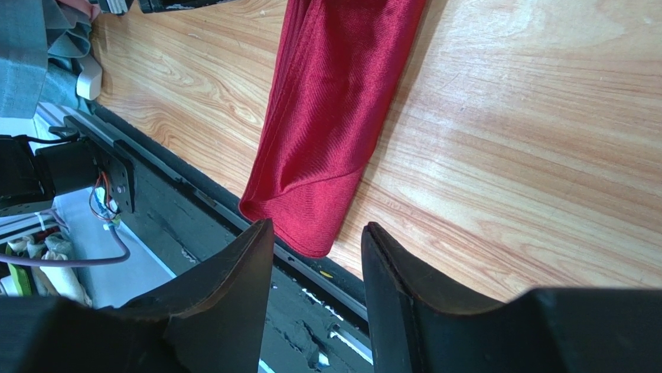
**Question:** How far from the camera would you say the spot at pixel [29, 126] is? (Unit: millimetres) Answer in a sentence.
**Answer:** It's 566 mm away.

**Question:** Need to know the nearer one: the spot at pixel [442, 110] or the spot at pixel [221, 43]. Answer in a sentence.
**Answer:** The spot at pixel [442, 110] is in front.

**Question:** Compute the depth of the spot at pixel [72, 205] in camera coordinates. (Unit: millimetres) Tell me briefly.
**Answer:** 667 mm or so.

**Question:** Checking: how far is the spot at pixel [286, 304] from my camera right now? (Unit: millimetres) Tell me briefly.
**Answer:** Close to 313 mm.

